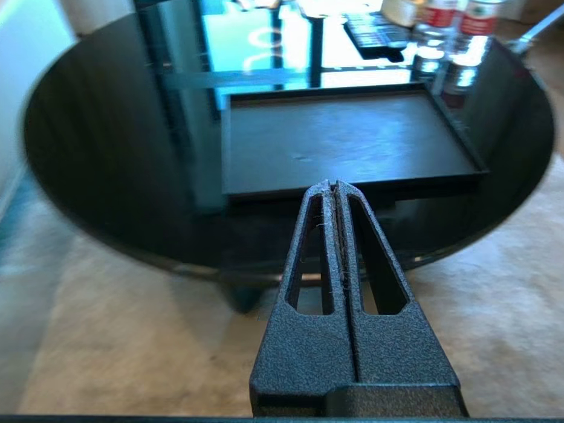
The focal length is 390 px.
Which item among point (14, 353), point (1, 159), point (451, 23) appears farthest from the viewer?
point (1, 159)

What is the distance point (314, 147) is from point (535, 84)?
1.512 feet

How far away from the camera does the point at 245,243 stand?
1.540 ft

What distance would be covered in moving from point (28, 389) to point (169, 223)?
58.4 cm

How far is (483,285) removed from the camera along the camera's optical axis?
92.7 centimetres

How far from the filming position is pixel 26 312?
921 mm

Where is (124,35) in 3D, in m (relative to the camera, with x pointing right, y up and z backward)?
(-0.342, 0.382, -0.874)

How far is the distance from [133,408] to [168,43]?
74.0cm

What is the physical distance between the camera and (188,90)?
717mm

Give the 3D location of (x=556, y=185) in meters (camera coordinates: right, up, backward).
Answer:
(0.835, 0.079, -1.160)

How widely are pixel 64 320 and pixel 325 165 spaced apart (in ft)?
2.360

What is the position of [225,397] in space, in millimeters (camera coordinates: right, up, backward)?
(-111, -366, -771)

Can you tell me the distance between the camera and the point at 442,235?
1.548ft

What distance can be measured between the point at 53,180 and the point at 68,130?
4.65 inches

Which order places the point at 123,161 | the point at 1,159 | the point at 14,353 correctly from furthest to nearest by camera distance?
the point at 1,159 > the point at 14,353 > the point at 123,161

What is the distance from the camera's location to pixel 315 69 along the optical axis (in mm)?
773

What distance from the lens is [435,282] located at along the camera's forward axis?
37.04 inches

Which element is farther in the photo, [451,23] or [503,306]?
[503,306]

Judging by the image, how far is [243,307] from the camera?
90.8 centimetres

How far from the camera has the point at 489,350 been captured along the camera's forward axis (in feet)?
2.674

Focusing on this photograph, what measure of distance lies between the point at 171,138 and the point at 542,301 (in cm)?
89.7

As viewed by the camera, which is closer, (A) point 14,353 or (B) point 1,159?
(A) point 14,353

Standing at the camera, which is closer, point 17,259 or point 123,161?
point 123,161
